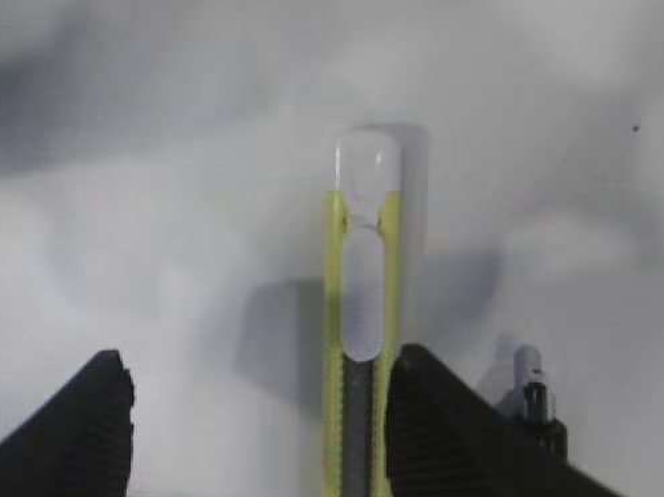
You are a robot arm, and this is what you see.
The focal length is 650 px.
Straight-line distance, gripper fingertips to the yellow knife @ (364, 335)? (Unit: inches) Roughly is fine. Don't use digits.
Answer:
one inch
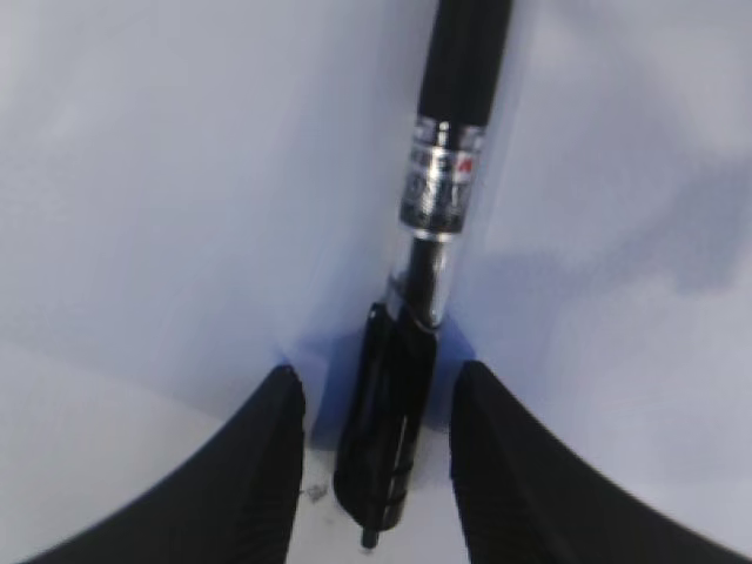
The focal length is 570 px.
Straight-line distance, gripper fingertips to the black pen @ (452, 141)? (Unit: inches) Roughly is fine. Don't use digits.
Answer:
two inches
